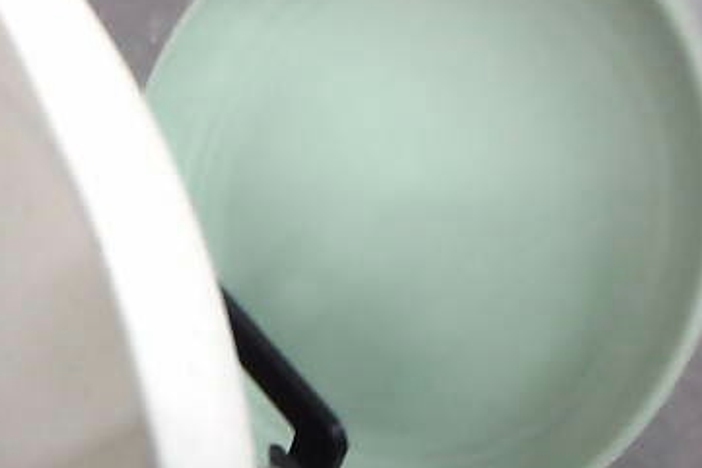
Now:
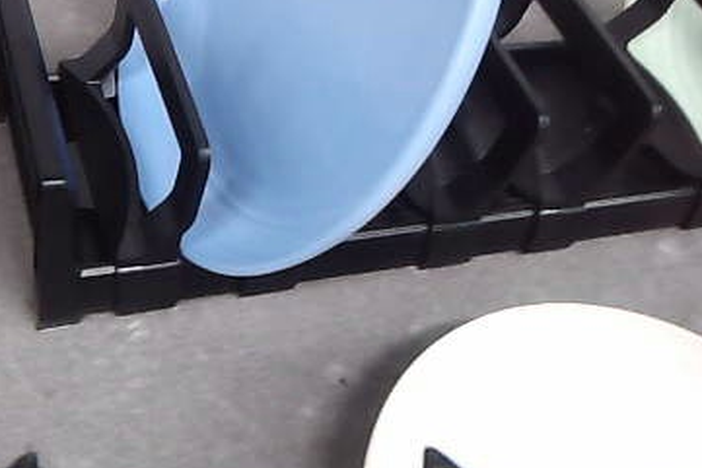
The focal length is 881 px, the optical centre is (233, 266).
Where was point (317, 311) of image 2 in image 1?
out of view
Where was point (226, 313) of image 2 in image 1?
out of view
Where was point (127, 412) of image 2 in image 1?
out of view
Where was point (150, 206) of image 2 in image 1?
out of view
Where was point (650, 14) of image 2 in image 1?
hidden
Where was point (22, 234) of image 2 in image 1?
out of view
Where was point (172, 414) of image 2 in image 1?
out of view
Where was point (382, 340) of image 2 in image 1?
out of view
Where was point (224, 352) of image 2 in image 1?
out of view
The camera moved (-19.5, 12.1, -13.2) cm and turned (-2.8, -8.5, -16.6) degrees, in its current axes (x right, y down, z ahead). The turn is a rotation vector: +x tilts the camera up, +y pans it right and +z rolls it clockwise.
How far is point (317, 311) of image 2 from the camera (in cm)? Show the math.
Same point in image 1: out of view, so can't triangulate
Depth by eye ≈ 35.6 cm
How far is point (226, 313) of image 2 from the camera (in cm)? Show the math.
Same point in image 1: out of view, so can't triangulate
Depth by eye ≈ 34.7 cm
